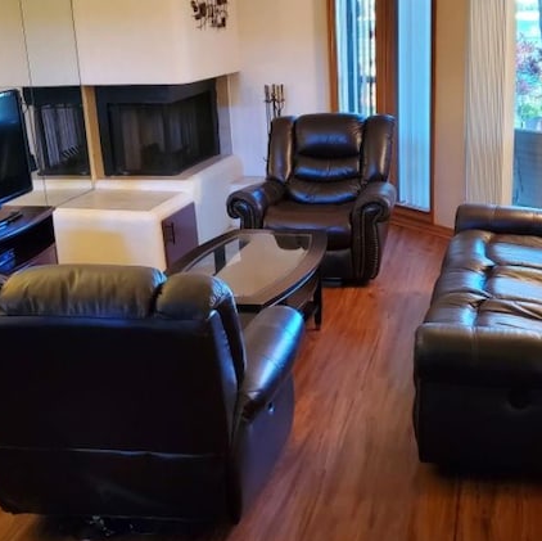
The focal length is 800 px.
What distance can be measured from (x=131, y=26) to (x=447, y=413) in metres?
3.92

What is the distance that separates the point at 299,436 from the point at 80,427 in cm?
117

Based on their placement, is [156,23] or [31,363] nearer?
[31,363]

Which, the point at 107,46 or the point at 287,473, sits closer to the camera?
the point at 287,473

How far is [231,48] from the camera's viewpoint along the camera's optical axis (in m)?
6.54

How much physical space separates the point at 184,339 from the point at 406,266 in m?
3.53

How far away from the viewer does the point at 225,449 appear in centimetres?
246

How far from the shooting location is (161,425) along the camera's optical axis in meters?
2.42

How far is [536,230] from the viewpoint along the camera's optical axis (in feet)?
14.2

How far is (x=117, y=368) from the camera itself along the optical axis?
2.30 m

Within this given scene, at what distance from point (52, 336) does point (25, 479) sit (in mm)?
639

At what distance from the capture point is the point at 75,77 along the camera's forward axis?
5.78 m

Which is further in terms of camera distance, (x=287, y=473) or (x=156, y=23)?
(x=156, y=23)

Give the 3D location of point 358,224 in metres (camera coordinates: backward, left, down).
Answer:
(-4.92, -0.54, -0.28)

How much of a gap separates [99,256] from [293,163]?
1.48m

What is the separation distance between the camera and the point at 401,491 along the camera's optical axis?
2.96 m

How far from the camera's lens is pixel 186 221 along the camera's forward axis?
18.6 feet

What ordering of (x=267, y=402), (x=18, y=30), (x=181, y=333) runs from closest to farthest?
(x=181, y=333), (x=267, y=402), (x=18, y=30)

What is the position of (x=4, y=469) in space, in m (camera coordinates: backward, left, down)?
(-2.63, 0.85, 0.64)

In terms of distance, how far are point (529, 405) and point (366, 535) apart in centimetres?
71

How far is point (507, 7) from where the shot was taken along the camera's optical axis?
17.5 ft

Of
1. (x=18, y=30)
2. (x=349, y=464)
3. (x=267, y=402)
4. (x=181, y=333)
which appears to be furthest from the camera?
(x=18, y=30)

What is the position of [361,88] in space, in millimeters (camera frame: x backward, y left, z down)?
(-6644, -754, -1518)
